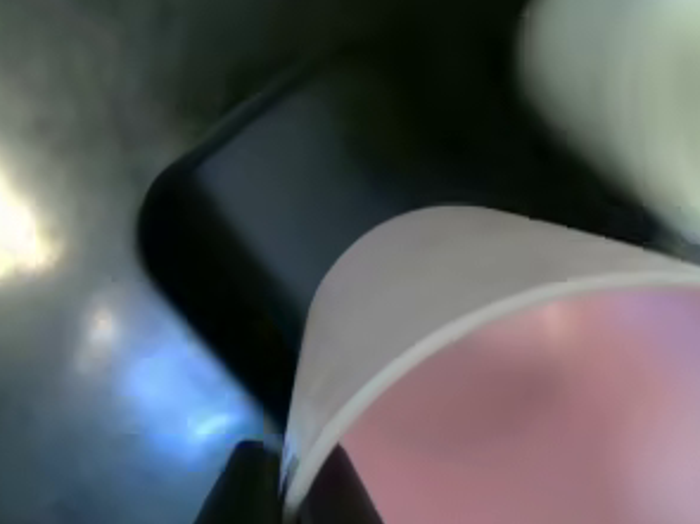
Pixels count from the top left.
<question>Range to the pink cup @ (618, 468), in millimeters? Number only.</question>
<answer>139</answer>
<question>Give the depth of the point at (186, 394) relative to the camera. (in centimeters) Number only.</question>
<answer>24</answer>
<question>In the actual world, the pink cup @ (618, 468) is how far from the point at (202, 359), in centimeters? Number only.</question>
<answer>14</answer>
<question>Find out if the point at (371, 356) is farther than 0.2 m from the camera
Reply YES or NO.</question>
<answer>NO</answer>
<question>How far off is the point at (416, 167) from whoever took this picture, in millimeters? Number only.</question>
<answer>238</answer>
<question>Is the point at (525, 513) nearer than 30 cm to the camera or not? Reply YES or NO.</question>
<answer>YES</answer>
